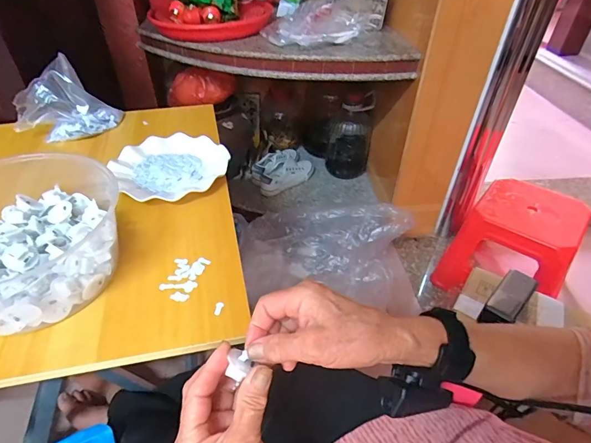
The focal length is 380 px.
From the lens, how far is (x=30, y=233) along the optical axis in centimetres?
44.4

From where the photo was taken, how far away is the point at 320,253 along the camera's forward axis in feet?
3.426

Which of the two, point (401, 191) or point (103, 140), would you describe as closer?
point (103, 140)

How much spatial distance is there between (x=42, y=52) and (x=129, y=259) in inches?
51.43

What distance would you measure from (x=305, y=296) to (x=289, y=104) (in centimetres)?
135.3

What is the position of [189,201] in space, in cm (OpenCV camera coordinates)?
(-15.7, -3.0, 55.8)

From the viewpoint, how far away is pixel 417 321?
0.318 m

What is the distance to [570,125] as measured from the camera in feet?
5.824

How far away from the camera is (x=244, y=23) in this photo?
104.6cm

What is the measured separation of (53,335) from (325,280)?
729mm

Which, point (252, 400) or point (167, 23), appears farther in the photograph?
point (167, 23)

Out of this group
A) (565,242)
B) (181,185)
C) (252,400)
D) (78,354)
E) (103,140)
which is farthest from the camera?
(565,242)

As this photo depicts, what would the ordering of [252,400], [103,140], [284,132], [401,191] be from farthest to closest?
[284,132], [401,191], [103,140], [252,400]

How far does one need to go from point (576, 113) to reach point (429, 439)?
190.5 cm

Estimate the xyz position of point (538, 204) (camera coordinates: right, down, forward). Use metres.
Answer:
(0.637, -0.043, 1.025)

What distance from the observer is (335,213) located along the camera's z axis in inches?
39.29

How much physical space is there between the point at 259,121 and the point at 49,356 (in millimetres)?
1411

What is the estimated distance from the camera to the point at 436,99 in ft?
3.423

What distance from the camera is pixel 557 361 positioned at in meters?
0.334

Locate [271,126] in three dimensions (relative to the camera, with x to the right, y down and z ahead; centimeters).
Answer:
(-10.5, -40.9, 164.6)

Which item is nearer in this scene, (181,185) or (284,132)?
(181,185)

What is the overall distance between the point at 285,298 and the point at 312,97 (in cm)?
127.6

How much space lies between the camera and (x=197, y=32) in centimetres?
103.0
